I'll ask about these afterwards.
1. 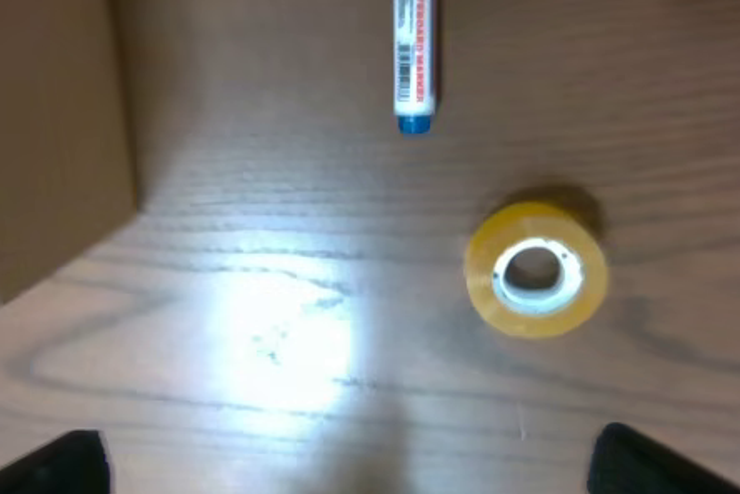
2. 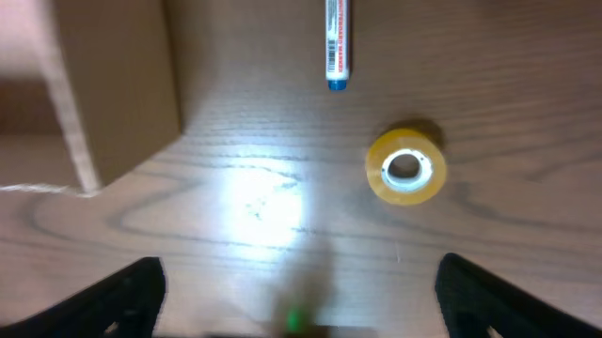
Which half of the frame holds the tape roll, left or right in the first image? Right
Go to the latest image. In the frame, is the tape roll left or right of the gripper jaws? Right
